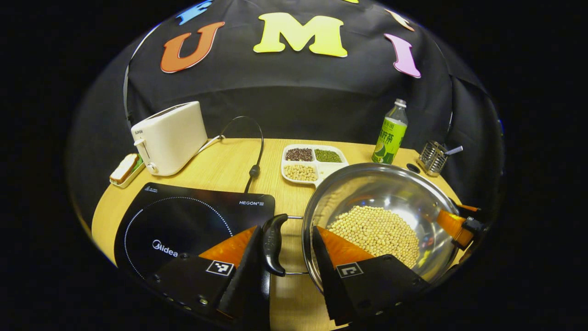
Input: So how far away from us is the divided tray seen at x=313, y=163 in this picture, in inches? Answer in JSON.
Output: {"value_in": 11.7}
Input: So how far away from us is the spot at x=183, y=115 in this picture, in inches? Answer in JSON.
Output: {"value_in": 10.7}
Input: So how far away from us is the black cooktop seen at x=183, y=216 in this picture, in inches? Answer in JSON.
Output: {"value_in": 6.3}
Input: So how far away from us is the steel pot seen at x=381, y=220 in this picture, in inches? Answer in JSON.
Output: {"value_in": 7.1}
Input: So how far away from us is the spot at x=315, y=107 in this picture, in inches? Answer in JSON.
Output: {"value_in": 18.9}
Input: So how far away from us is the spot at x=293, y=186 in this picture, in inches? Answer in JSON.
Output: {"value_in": 10.6}
